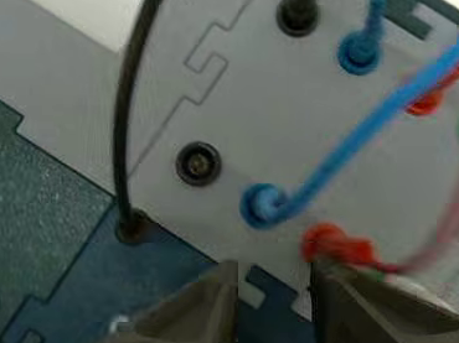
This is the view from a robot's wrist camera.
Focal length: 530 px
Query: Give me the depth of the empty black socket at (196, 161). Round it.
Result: About 16 cm.
